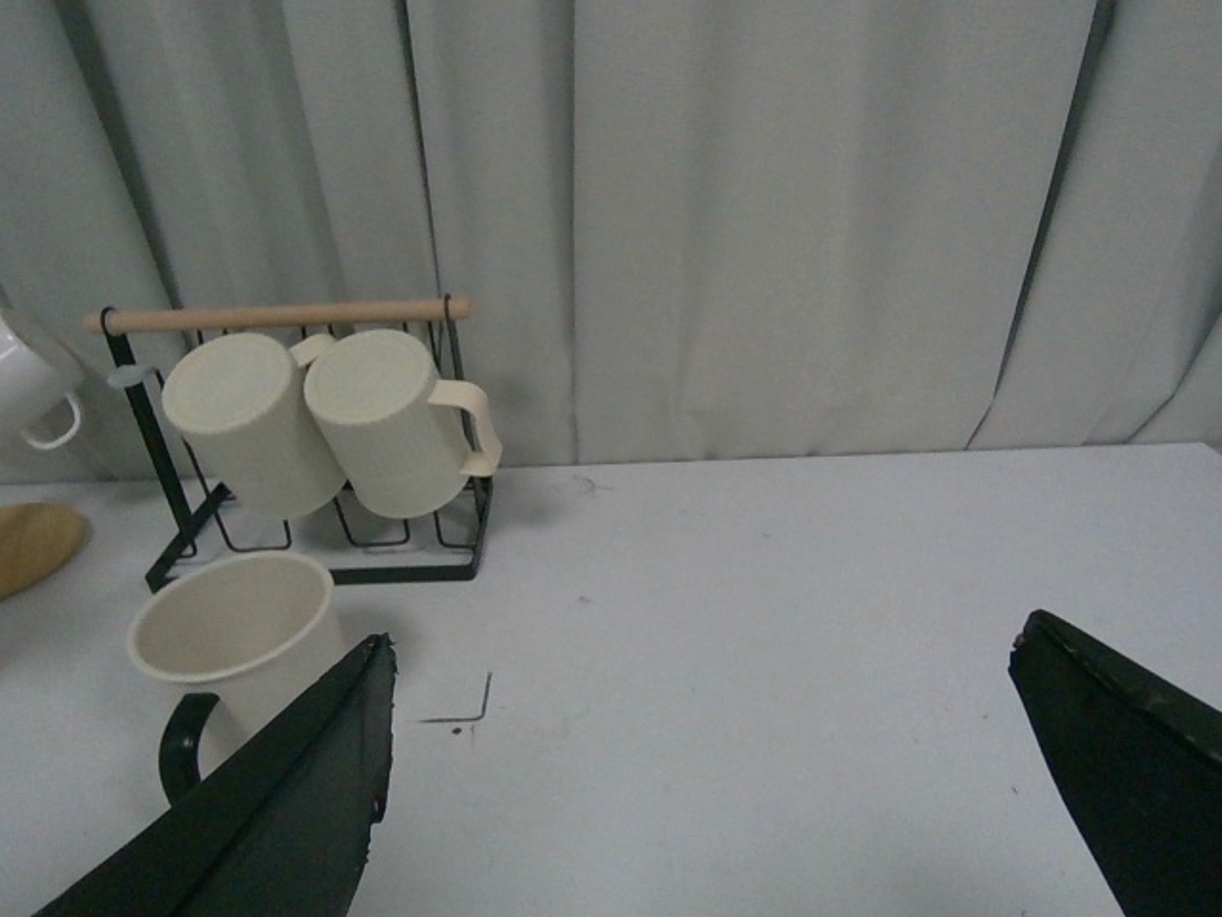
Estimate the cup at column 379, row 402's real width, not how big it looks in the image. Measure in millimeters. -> 86 millimeters
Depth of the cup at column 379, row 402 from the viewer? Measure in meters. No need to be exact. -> 0.42 meters
